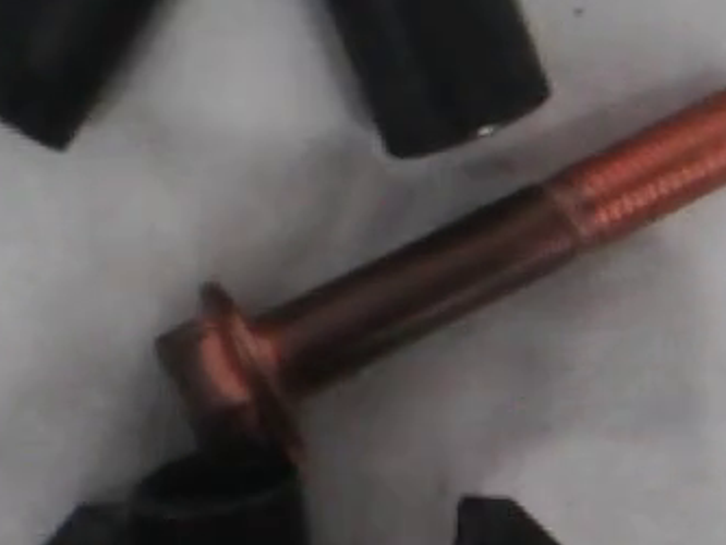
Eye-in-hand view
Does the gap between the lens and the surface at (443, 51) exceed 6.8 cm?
yes
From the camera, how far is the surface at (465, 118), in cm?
10.7
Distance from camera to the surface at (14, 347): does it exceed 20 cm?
no
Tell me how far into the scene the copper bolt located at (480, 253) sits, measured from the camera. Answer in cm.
11.3
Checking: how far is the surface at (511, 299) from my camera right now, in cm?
12.4
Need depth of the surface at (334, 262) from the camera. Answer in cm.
11.8
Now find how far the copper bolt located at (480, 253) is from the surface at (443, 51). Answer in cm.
2.1
